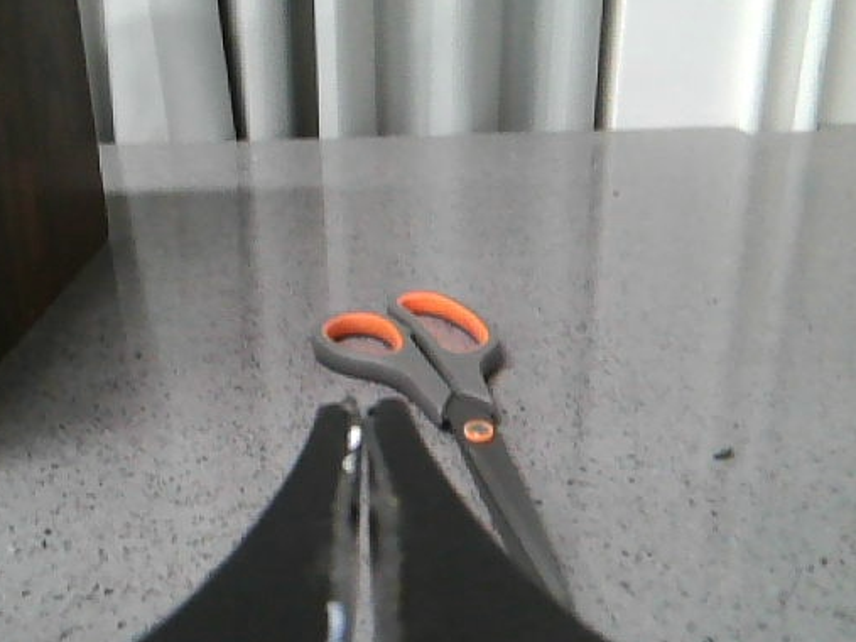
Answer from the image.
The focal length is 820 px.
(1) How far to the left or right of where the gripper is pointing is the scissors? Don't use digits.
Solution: right thirty-four millimetres
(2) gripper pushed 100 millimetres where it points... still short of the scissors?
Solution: yes
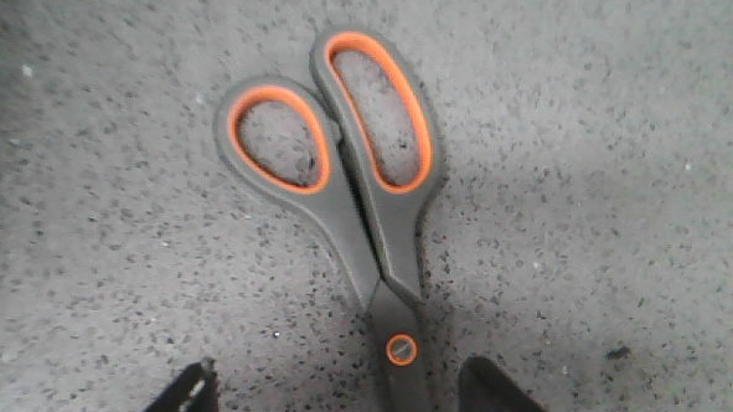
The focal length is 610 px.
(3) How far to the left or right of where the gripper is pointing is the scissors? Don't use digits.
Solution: right fourteen millimetres
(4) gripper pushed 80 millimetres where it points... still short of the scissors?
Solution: yes
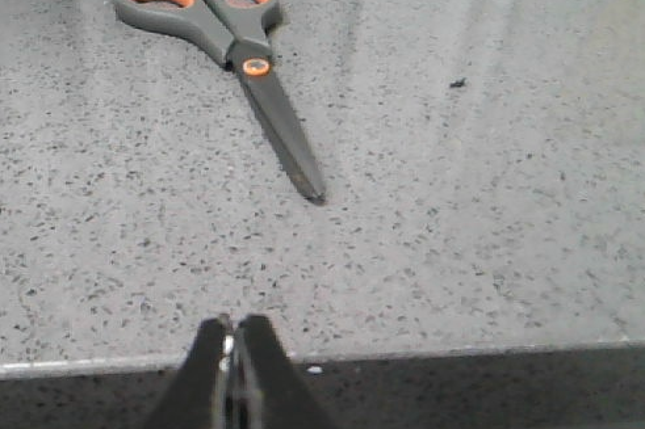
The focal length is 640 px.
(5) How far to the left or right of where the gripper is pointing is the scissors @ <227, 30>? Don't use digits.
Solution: left one millimetre
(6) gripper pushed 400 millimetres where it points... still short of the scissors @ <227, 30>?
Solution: no
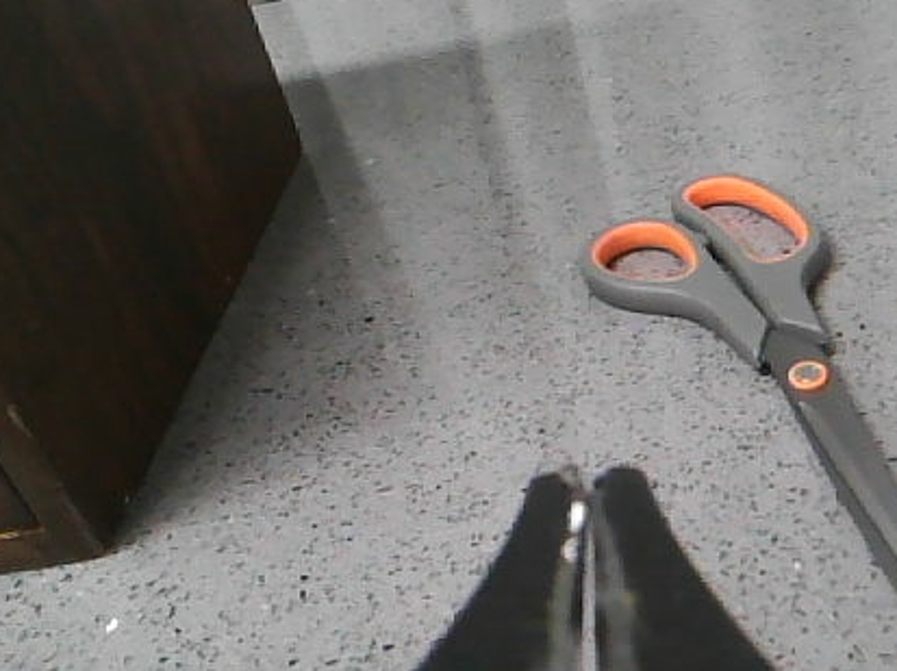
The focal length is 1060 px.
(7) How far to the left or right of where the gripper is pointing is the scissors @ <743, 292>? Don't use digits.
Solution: right fifty-three millimetres
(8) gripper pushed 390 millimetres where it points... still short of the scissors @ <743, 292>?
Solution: no
